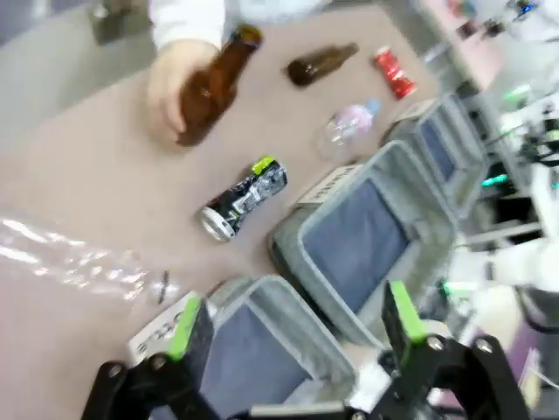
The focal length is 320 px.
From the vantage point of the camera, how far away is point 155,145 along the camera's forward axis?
16.11 inches

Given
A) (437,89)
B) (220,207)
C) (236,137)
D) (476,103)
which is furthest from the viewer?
(476,103)

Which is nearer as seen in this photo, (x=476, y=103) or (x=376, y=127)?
(x=376, y=127)

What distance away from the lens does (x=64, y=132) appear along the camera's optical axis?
349mm

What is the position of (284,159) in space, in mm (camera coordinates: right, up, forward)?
(7, 89, 505)

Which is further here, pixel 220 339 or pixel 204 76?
pixel 220 339

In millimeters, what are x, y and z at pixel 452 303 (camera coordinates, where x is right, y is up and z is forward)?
(515, -264, 829)

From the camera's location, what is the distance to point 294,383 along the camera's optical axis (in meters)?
0.43

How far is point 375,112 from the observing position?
0.59 m

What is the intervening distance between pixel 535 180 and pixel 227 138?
76.37 inches

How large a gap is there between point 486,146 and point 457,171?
1150mm

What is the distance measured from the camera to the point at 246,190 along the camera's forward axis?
1.355ft

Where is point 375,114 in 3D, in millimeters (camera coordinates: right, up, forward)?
(205, 217, 639)

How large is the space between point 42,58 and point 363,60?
4.847 feet

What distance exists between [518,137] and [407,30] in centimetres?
148.7

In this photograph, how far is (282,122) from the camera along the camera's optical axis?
0.52 m

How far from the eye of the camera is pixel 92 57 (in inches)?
48.03

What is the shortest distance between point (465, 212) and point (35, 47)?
1.88 m

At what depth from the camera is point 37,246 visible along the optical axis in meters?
0.31

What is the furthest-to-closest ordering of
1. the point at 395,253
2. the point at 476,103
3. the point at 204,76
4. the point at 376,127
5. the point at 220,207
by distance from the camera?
the point at 476,103 → the point at 376,127 → the point at 395,253 → the point at 220,207 → the point at 204,76

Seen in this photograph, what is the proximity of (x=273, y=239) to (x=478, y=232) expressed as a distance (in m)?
2.20

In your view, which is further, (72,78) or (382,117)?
(72,78)

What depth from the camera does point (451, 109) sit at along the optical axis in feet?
2.30
